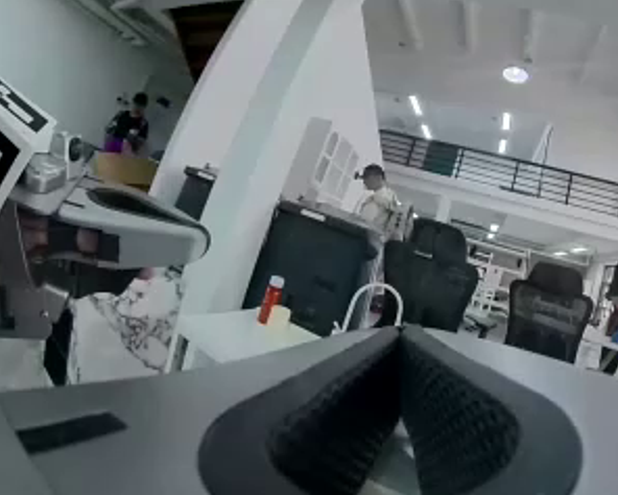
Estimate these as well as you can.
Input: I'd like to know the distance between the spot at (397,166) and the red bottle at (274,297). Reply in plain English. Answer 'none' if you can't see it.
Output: Roughly 20.3 feet.
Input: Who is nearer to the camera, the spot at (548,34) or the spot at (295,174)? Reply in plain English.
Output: The nearer one is the spot at (295,174).
